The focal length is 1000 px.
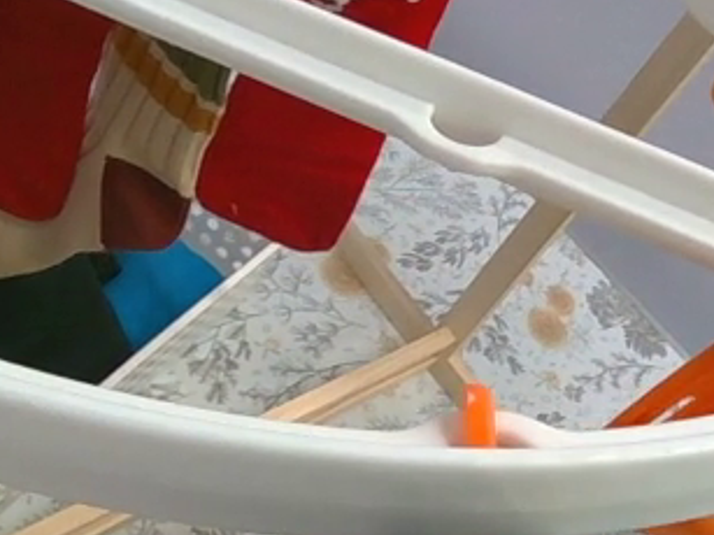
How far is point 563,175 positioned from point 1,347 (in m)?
0.463

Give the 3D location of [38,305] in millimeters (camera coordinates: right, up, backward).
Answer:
(-174, -23, -581)

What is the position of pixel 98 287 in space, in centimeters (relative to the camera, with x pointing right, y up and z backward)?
(-15.0, -1.3, -61.7)

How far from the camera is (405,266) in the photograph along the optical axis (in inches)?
31.91

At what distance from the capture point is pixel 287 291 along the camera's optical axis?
2.444 ft

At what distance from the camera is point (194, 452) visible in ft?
0.352

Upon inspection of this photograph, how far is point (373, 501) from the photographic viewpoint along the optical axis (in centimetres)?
10.9

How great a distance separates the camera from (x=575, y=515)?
114 millimetres

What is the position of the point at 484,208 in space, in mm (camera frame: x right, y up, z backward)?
(116, 52, -897)

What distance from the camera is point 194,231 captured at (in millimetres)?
696

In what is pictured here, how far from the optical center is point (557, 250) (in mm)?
901

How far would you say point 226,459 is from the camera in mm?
108

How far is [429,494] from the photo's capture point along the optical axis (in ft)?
0.357

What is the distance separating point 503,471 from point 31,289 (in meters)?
0.511

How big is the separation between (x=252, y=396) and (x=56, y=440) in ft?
1.881
